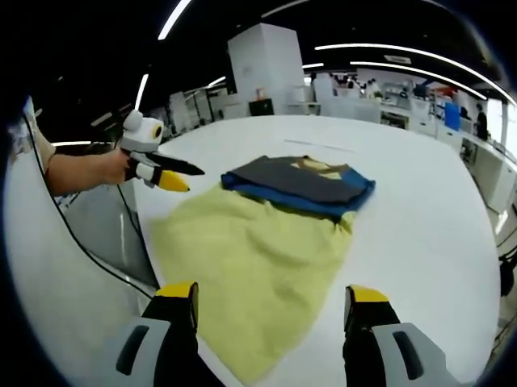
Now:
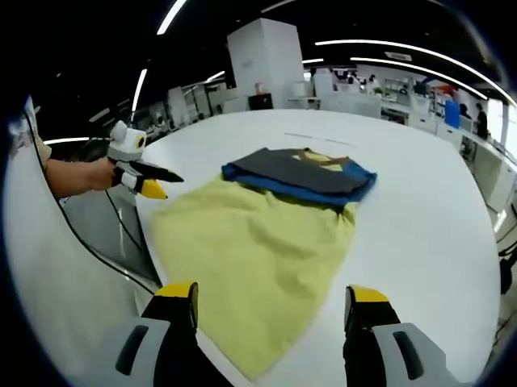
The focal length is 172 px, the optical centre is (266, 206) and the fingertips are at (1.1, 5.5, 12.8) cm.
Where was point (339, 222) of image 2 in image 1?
[336, 231]
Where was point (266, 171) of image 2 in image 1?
[264, 180]
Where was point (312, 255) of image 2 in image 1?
[308, 265]
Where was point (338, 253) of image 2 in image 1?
[334, 263]
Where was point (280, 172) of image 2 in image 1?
[279, 181]
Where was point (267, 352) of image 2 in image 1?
[263, 358]
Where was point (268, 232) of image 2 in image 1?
[266, 242]
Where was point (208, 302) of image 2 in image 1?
[207, 308]
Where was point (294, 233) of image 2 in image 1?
[291, 243]
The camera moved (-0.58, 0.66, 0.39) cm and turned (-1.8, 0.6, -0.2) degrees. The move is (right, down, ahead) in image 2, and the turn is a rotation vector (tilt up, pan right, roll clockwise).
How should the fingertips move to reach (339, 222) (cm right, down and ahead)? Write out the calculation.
Same point in image 1: (336, 231)
Lens distortion: small
With the camera's turn undone = (336, 231) rotated by (1.8, -0.6, 0.2) degrees = (334, 226)
Disparity in x = 334 - 339 = -5 px, too small to triangulate
Depth by eye ≈ 20.9 cm
Right of the camera ≈ 9.5 cm
Down from the camera ≈ 2.1 cm
From the fingertips = (right, down, depth) - fingertips = (9.5, 2.1, 20.9) - (1.1, 5.5, 12.8) = (8.4, -3.4, 8.1) cm
Between the fingers? no
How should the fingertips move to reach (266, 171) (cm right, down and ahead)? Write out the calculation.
Same point in image 1: (264, 180)
Lens distortion: small
With the camera's turn undone = (264, 180) rotated by (1.8, -0.6, 0.2) degrees = (262, 174)
Disparity in x = 262 - 266 = -4 px, too small to triangulate
Depth by eye ≈ 34.7 cm
Right of the camera ≈ -0.1 cm
Down from the camera ≈ -7.2 cm
From the fingertips = (right, down, depth) - fingertips = (-0.1, -7.2, 34.7) - (1.1, 5.5, 12.8) = (-1.2, -12.7, 21.9) cm
Between the fingers? no
